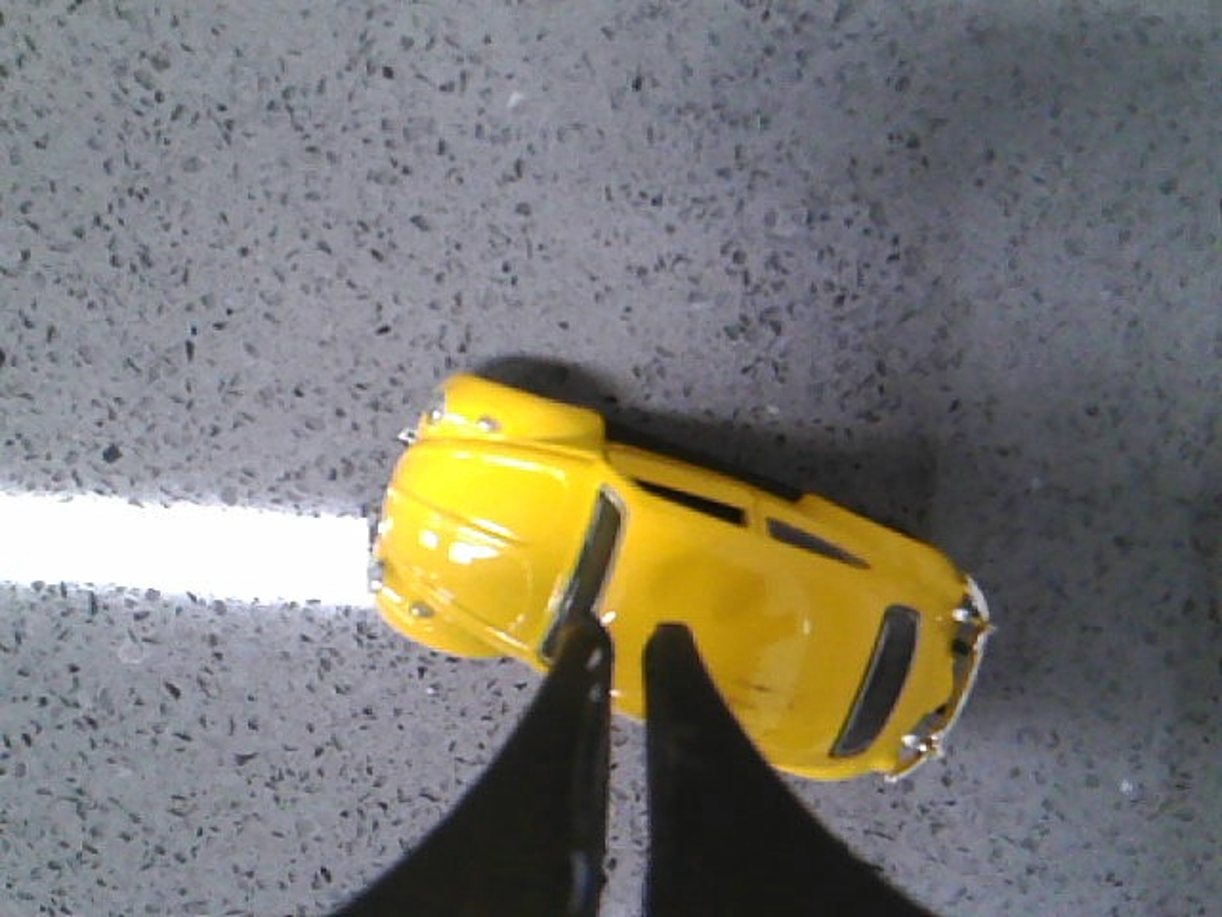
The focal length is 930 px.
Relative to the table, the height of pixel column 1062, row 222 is 0.0cm.
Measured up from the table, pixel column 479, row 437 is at 2.1cm.
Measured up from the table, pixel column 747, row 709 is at 3.7cm.
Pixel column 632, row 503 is 3.2cm above the table.
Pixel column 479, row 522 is 2.4cm above the table.
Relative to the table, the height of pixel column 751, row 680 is 3.8cm.
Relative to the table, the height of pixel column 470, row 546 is 2.4cm.
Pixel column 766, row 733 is 3.6cm above the table.
